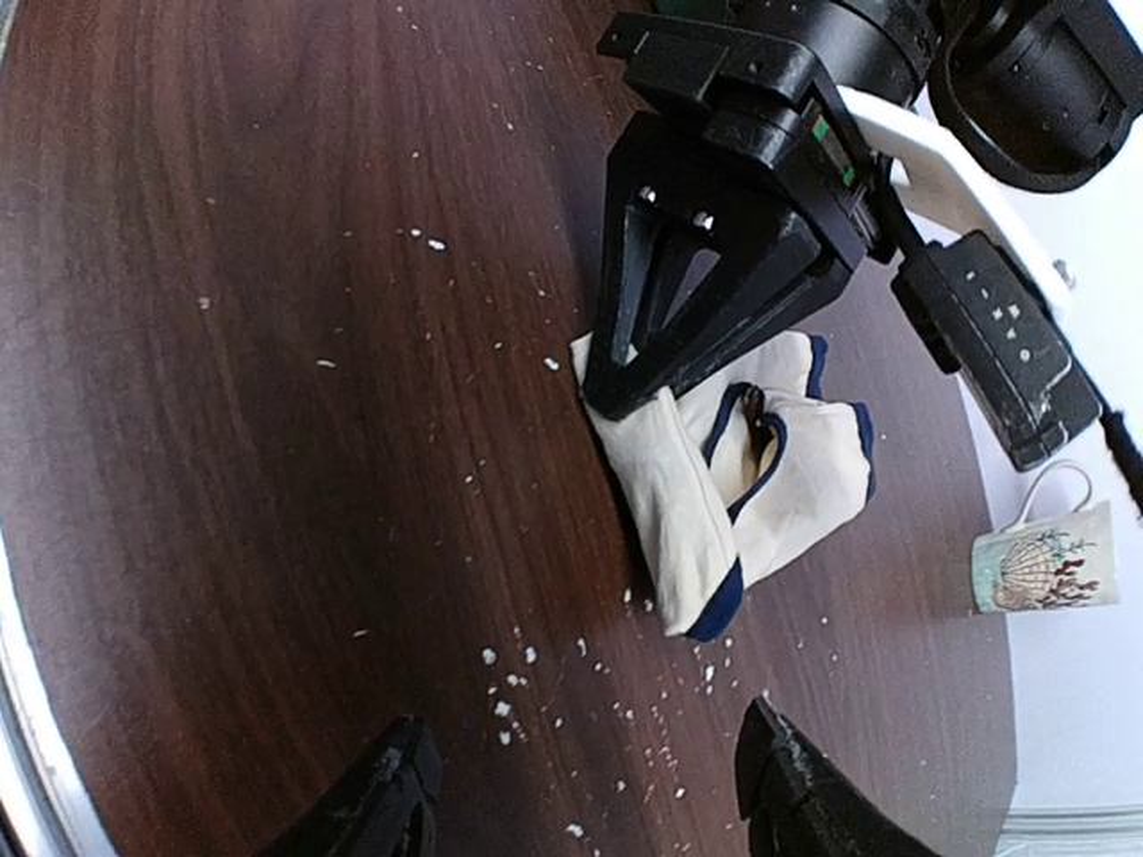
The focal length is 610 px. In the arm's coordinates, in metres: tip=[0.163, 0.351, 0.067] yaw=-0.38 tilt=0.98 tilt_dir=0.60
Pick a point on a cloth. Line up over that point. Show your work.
Cloth: at (740, 472)
Spot straight below the gripper: (438, 711)
Gap right in the image ≈ 0.110 m
Gap up in the image ≈ 0.076 m
Image right, in the arm's axes = (cos(yaw), sin(yaw)) = (cos(-0.38), sin(-0.38)) = (0.929, -0.371)
Image up, in the arm's axes = (-sin(yaw), cos(yaw)) = (0.371, 0.929)
Move = gap right * image right + gap up * image up = 0.110 * (0.929, -0.371) + 0.076 * (0.371, 0.929) = (0.130, 0.030) m
Goal = tip + move = (0.163, 0.351) + (0.130, 0.030) = (0.293, 0.381) m
Distance to move = sqrt(0.130^2 + 0.030^2) = 0.133 m
Lined up already (within 0.02 m)? 0.133 >= 0.02, so no
